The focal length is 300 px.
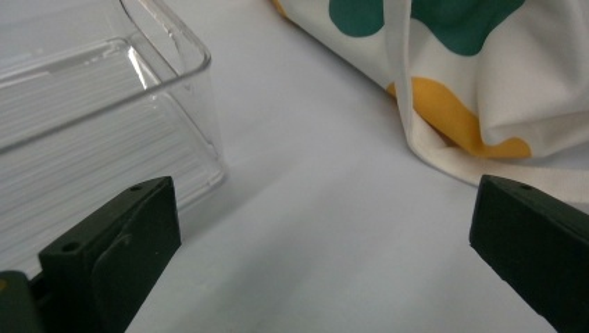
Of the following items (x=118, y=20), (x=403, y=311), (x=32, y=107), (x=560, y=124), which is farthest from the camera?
(x=118, y=20)

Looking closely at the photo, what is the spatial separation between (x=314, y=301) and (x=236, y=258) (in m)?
0.043

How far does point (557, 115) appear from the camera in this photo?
16.3cm

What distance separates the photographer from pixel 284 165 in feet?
0.599

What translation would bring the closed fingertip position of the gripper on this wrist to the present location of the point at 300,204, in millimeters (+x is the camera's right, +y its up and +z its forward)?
(-6, -15, 57)

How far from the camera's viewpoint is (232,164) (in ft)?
0.590

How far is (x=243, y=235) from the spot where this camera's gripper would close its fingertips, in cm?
6.5

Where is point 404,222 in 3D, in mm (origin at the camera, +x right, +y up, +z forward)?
(63, -32, 170)

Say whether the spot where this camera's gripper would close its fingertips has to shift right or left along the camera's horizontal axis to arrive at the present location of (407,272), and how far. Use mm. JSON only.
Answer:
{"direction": "right", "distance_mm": 48}

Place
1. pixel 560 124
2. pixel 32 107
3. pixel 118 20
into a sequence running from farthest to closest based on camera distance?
1. pixel 118 20
2. pixel 32 107
3. pixel 560 124

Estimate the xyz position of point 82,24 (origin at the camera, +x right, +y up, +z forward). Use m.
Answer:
(-0.170, 0.114, 0.240)

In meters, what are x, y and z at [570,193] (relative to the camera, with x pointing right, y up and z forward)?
(0.159, -0.016, 0.171)

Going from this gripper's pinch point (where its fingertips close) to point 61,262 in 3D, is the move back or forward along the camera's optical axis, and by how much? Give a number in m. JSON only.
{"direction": "back", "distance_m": 0.057}

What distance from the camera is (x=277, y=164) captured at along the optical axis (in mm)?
182

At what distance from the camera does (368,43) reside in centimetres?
20.1

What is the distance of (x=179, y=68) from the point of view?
0.221 meters

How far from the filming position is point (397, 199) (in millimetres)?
177

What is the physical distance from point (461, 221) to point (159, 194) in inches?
6.53

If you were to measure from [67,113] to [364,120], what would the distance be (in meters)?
0.194

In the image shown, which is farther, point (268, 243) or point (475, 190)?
point (475, 190)

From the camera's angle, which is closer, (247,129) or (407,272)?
(407,272)

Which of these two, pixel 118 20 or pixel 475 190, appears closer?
pixel 475 190

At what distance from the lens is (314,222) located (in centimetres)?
16.5

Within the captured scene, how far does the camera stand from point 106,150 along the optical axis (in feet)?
0.581

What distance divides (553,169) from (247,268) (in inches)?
7.38

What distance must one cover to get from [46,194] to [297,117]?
0.493 ft

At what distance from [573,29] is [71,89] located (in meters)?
0.286
